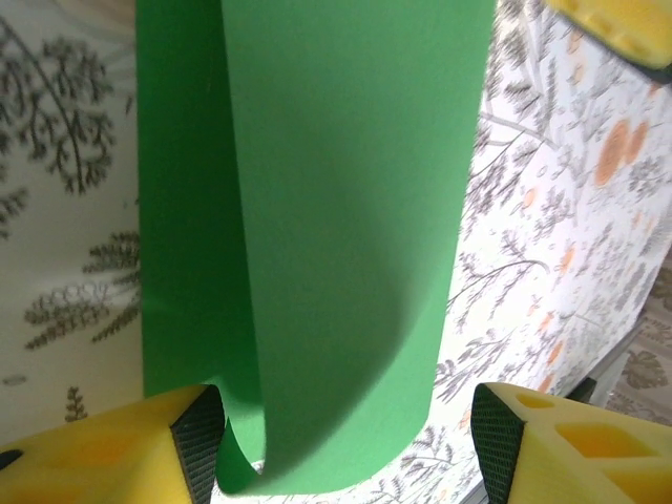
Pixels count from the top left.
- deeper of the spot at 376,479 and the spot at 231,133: The spot at 376,479
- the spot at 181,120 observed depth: 7.5 cm
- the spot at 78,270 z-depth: 7.3 cm
